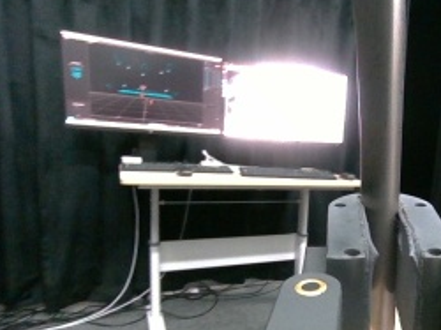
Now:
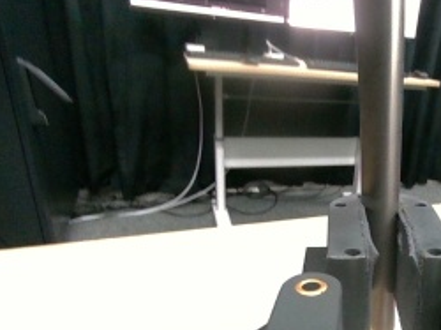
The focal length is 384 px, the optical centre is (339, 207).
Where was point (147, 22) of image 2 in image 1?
[84, 136]
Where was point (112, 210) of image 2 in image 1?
[29, 327]
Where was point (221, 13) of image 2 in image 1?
[158, 128]
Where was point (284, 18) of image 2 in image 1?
[220, 130]
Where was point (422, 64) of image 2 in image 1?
[350, 166]
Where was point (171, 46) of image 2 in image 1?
[108, 157]
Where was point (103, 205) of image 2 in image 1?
[19, 321]
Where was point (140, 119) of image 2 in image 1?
[70, 227]
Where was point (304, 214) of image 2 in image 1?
[245, 313]
